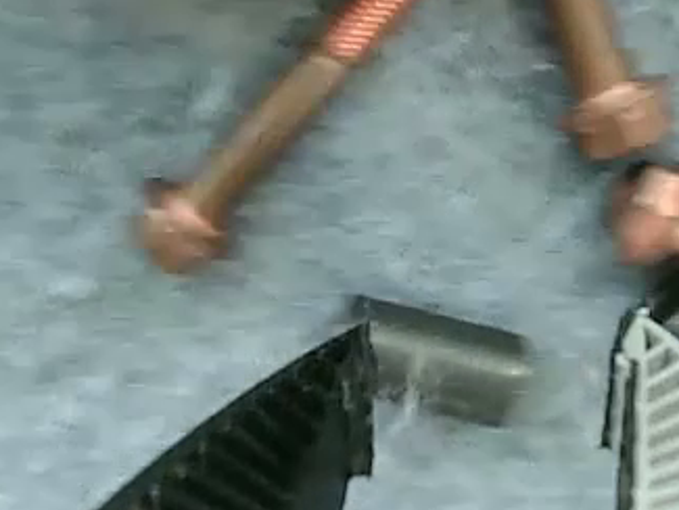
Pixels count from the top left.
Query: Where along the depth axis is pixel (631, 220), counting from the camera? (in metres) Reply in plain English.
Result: In camera coordinates, pixel (631, 220) has a depth of 0.155 metres.
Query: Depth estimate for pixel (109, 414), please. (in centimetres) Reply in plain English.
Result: The distance from the camera to pixel (109, 414) is 19.2 centimetres.
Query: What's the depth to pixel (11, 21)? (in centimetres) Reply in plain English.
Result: Pixel (11, 21) sits 17.3 centimetres from the camera.
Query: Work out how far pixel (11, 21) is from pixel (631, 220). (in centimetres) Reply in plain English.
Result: Measured point to point, pixel (11, 21) and pixel (631, 220) are 11.5 centimetres apart.
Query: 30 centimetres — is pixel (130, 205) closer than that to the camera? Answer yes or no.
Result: yes
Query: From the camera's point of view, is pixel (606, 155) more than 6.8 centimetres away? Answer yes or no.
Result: yes
